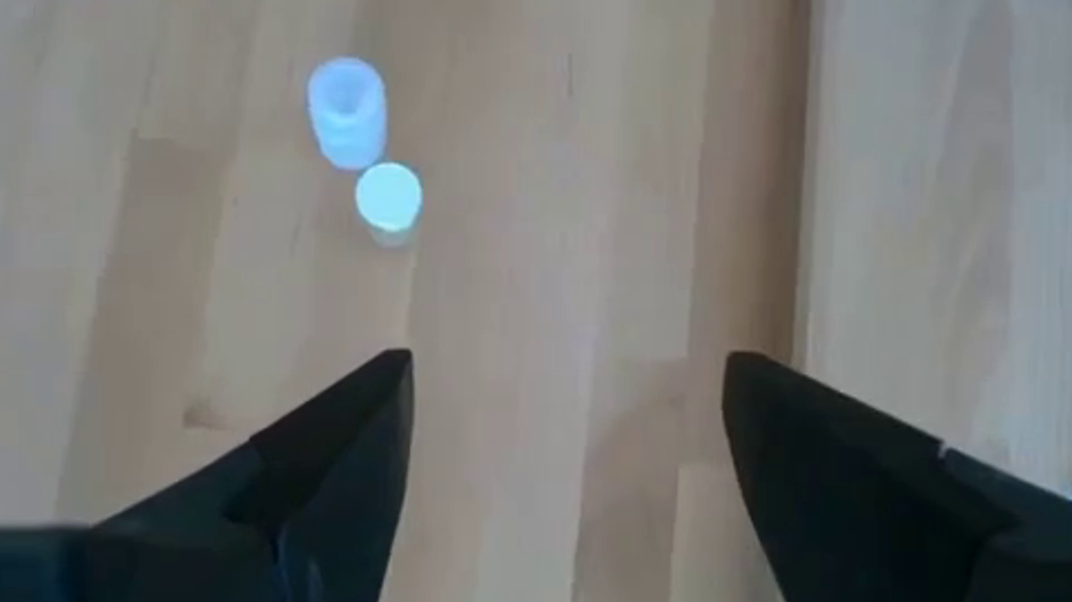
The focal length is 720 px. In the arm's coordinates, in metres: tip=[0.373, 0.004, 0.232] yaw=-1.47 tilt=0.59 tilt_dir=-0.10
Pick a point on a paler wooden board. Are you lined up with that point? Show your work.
Paler wooden board: pixel (966, 166)
Spot straight below the gripper: (452, 416)
Offset right in the image ≈ 0.246 m
Offset up in the image ≈ 0.121 m
Image right, in the arm's axes = (cos(yaw), sin(yaw)) = (cos(-1.47), sin(-1.47)) = (0.101, -0.995)
Image up, in the arm's axes = (-sin(yaw), cos(yaw)) = (0.995, 0.101)
Move = offset right × image right + offset up × image up = 0.246 × (0.101, -0.995) + 0.121 × (0.995, 0.101) = (0.145, -0.233) m
Goal = tip + move = (0.373, 0.004) + (0.145, -0.233) = (0.518, -0.229) m
Length of the move = √(0.145² + (-0.233)²) = 0.274 m
Lined up (within 0.02 m)? 0.274 ≥ 0.02, so no
